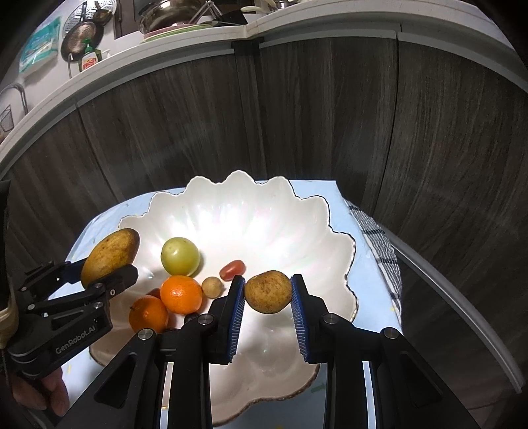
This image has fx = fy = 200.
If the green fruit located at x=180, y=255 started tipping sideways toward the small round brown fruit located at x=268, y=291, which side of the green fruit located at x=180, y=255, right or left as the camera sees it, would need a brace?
right
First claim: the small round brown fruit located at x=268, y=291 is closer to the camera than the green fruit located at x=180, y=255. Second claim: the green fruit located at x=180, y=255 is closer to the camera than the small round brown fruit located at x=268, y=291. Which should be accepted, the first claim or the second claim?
the first claim
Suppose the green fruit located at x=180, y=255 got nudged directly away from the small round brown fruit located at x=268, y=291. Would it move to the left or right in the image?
left
